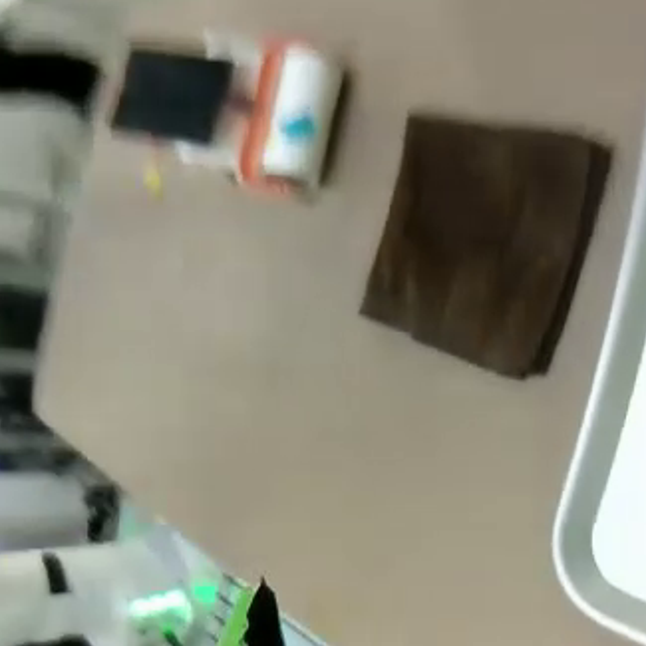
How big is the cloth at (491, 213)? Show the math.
Real size ≈ 16.1 cm
Opposite edges: (456, 356), (514, 125)
Apparent size = √((514 - 456)² + (356 - 125)²) = 238 px
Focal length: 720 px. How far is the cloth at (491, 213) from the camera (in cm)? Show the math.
Depth = focal length × real size / apparent size = 720 × 16.1 / 238 = 48.7 cm
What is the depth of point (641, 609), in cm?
37.7
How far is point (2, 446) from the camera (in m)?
2.164
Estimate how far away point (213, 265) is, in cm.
67.6
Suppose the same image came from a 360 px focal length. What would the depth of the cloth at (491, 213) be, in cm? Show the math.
Depth = focal length × real size / apparent size = 360 × 16.1 / 238 = 24.4 cm
